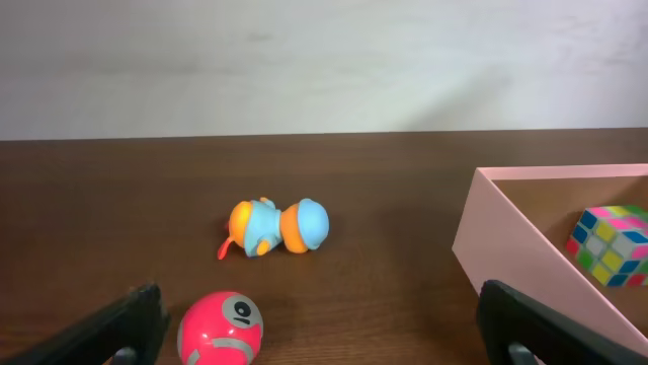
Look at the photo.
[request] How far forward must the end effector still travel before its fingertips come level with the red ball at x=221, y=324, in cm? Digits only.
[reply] 8.0
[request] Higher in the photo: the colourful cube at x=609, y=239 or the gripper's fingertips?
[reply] the colourful cube at x=609, y=239
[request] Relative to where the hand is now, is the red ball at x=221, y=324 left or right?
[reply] left
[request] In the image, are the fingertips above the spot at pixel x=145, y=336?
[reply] yes
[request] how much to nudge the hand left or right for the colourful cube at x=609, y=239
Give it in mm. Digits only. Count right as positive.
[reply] +273
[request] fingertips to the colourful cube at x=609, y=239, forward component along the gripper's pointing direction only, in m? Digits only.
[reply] 0.186
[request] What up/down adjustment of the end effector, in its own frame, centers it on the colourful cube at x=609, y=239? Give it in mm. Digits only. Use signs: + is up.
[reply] -114
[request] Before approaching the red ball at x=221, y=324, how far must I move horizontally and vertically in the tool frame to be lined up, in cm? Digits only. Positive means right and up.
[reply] [-6.7, -10.5]
